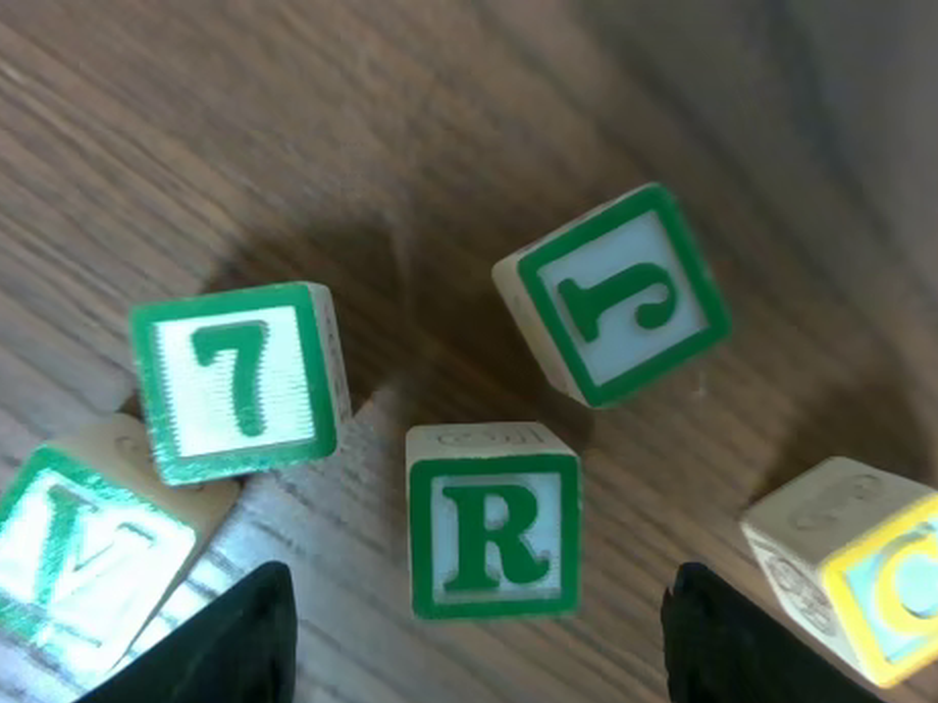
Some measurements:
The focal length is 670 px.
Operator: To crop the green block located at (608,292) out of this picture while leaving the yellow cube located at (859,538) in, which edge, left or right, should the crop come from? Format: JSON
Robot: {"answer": "left"}
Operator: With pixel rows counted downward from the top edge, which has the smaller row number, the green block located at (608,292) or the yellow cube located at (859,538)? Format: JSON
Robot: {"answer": "the green block"}
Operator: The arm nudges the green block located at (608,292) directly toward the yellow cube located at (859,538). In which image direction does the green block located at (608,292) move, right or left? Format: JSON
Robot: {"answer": "right"}
